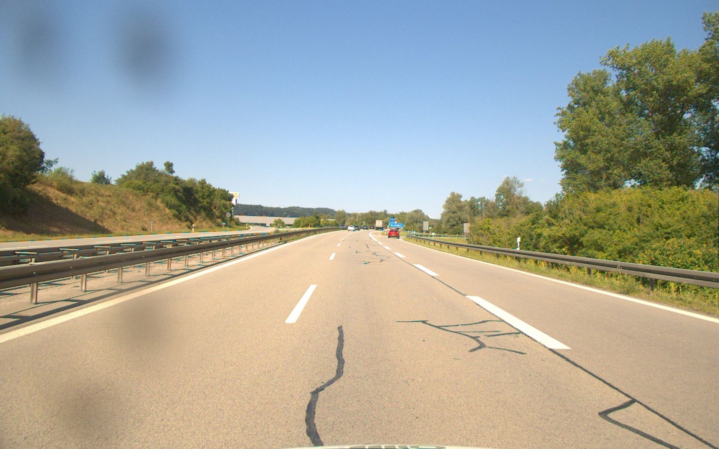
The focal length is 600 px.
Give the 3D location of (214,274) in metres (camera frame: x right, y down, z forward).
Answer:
(-4.52, 1.52, 18.07)

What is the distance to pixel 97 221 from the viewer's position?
56.6 metres

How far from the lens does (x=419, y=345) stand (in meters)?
7.90

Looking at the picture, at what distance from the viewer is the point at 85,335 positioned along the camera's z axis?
8.14m

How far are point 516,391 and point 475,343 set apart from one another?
227cm

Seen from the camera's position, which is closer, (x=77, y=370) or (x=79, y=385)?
(x=79, y=385)

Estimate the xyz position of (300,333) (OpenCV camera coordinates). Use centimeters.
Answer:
(-93, 153, 867)

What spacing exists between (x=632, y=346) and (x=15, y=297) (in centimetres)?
1082

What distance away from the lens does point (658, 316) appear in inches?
437

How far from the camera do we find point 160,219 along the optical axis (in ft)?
258

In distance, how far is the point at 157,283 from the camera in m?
15.3

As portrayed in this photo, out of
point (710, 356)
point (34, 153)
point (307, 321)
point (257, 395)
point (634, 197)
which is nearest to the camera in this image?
point (257, 395)

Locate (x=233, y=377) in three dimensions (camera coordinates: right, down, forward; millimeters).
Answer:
(-1325, 1497, 6050)

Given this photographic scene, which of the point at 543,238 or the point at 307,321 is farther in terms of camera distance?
the point at 543,238

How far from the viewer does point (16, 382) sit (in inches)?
226

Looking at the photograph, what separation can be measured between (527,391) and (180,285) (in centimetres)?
1091

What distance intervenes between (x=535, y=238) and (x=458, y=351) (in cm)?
4299

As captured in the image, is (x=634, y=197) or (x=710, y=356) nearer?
(x=710, y=356)

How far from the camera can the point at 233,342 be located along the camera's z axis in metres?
7.86

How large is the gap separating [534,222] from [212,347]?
48504 mm

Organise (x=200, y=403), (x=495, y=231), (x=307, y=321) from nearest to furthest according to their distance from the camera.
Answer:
(x=200, y=403)
(x=307, y=321)
(x=495, y=231)

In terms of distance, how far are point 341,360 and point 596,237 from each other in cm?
3501

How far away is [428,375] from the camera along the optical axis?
626 cm
